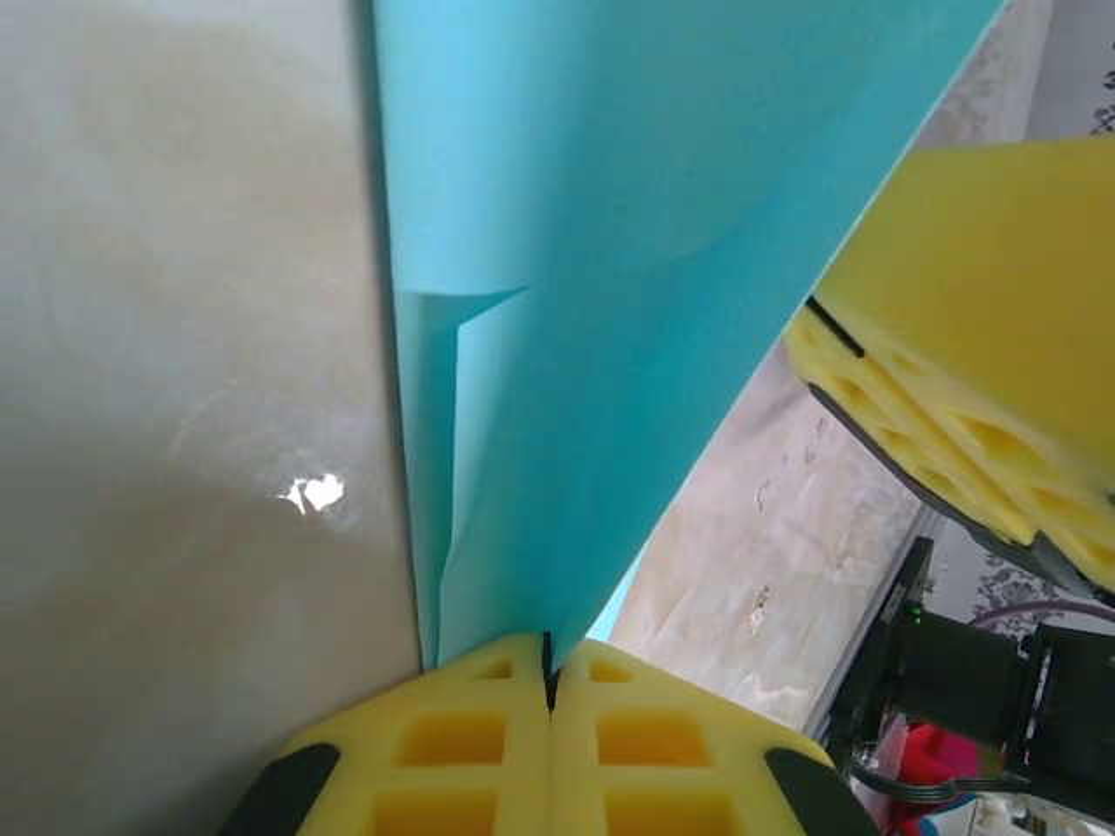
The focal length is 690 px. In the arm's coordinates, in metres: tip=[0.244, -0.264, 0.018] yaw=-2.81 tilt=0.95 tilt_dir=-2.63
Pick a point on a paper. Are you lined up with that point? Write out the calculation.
Paper: pixel (629, 182)
Where the gripper would land if it went straight down: (517, 657)
Gap right in the image ≈ -0.003 m
Gap up in the image ≈ 0.063 m
Image right, in the arm's axes = (cos(yaw), sin(yaw)) = (cos(-2.81), sin(-2.81)) = (-0.946, -0.326)
Image up, in the arm's axes = (-sin(yaw), cos(yaw)) = (0.326, -0.946)
Move = gap right × image right + gap up × image up = -0.003 × (-0.946, -0.326) + 0.063 × (0.326, -0.946) = (0.023, -0.059) m
Goal = tip + move = (0.244, -0.264) + (0.023, -0.059) = (0.267, -0.323) m
Distance to move = √(0.023² + (-0.059)²) = 0.063 m
Lined up (within 0.02 m)? 0.063 ≥ 0.02, so no
